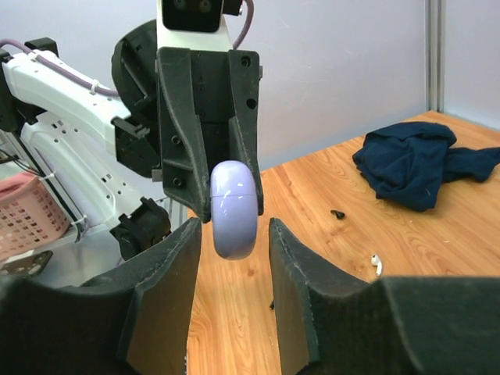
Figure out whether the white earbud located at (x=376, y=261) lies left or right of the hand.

Right

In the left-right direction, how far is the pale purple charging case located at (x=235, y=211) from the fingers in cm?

Right 0.1 cm

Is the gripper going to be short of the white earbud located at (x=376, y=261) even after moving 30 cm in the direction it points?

No

